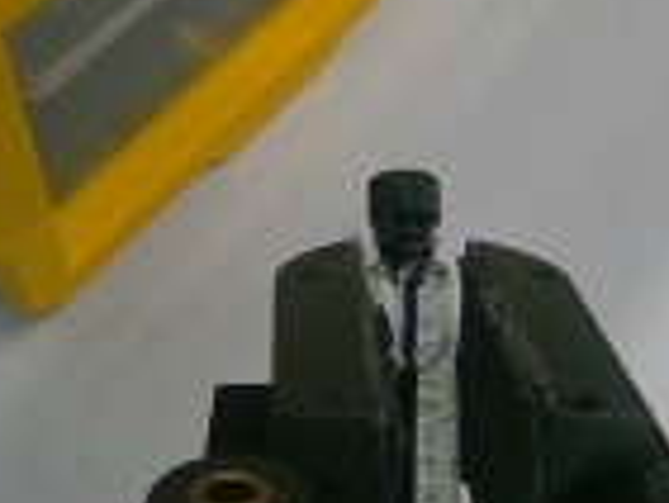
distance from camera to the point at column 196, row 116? 29 cm
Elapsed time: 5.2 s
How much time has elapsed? 5.2 s have elapsed.
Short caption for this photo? Dark gripper holding a black-capped object
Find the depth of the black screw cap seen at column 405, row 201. 10 cm
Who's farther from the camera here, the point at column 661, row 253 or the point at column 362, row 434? the point at column 661, row 253
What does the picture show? Dark gripper jaws hold a small object with a black cap above a pale surface, with a yellow-framed item at the upper left.
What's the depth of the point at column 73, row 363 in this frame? 28 cm
